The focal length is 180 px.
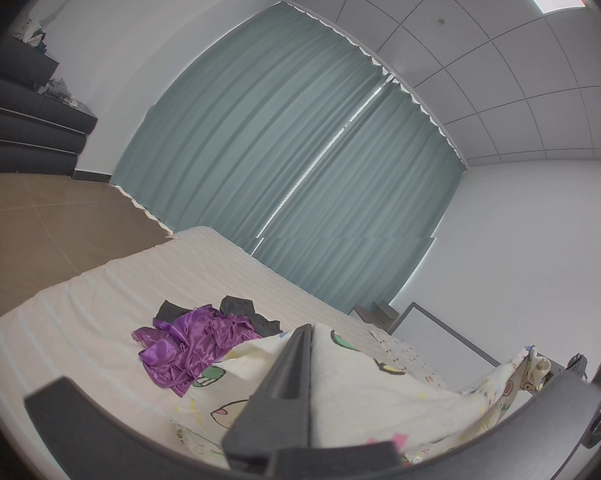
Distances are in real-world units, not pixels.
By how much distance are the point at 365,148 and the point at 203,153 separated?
5.051 ft

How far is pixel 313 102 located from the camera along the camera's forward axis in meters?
1.45

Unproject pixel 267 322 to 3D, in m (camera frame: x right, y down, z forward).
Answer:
(-0.112, 0.281, 0.579)

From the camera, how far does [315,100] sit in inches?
56.77

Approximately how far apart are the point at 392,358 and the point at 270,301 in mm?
985

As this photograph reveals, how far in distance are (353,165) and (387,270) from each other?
1.21 meters

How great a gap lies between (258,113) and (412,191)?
1.78 meters

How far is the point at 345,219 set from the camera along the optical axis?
67.35 inches

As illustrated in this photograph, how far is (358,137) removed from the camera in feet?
5.13

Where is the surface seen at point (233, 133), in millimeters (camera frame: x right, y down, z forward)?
(-610, -948, 1423)

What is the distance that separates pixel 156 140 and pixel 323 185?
5.567 ft

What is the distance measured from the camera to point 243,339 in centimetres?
44.6

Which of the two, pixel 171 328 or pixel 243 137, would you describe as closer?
pixel 171 328

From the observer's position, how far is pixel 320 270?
5.833ft

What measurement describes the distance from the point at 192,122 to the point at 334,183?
1472mm

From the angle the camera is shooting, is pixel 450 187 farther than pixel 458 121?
Yes

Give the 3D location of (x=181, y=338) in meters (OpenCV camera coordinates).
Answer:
(-0.265, 0.217, 0.329)

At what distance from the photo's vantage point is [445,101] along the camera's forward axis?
1302 millimetres

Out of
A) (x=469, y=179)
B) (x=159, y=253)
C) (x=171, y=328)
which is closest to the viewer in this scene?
(x=171, y=328)

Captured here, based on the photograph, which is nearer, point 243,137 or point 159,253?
point 159,253

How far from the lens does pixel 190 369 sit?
283 mm

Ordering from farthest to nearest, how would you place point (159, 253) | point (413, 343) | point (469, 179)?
point (469, 179), point (413, 343), point (159, 253)

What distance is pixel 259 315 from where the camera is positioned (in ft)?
1.94
